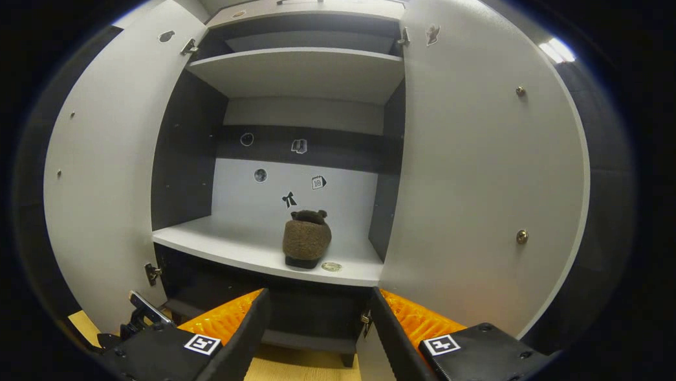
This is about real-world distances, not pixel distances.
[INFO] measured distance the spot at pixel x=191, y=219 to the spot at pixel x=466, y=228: 625 mm
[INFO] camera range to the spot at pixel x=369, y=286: 298 mm
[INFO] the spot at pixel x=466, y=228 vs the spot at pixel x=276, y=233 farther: the spot at pixel x=276, y=233
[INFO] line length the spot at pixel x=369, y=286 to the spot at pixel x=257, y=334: 244 mm
